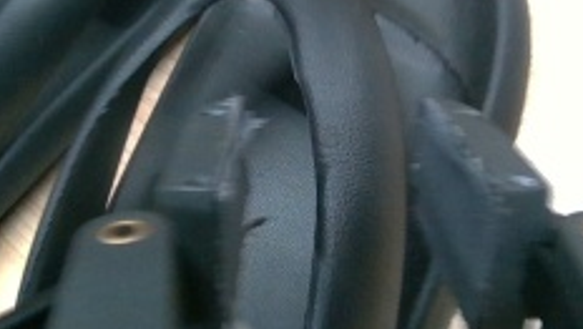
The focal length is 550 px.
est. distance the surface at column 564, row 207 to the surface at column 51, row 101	0.169 m
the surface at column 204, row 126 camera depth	0.091 m
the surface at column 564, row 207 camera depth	0.156 m
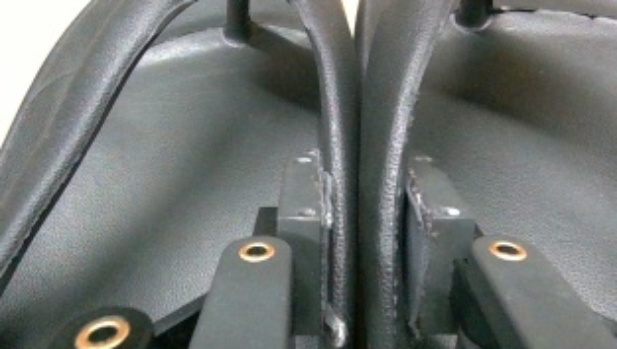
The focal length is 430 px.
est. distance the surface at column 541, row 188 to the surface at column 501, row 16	0.077 m
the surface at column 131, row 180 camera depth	0.151 m
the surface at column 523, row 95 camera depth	0.138 m
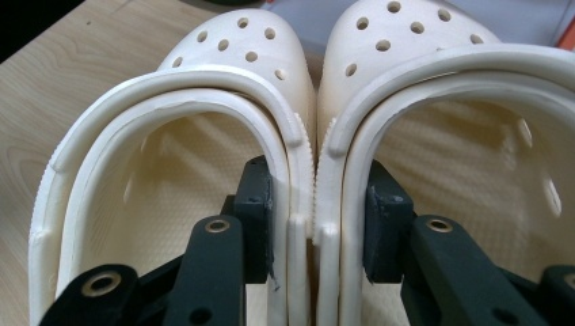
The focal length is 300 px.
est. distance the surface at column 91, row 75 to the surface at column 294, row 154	0.314 m
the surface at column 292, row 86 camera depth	0.139 m
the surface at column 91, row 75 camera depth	0.307 m
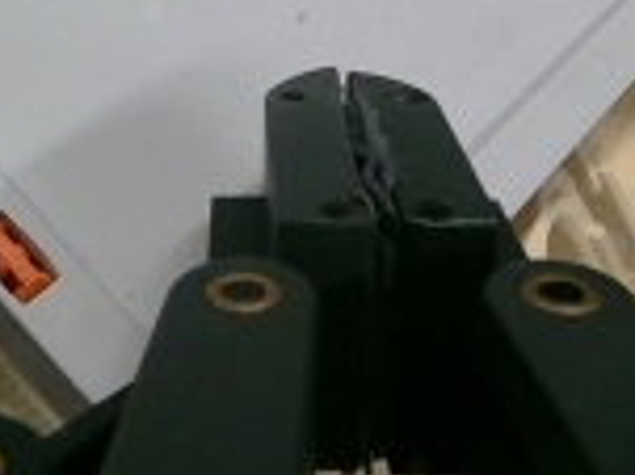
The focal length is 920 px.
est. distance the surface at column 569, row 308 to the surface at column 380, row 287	0.016 m
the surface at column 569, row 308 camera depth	0.074 m
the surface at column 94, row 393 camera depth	0.081 m
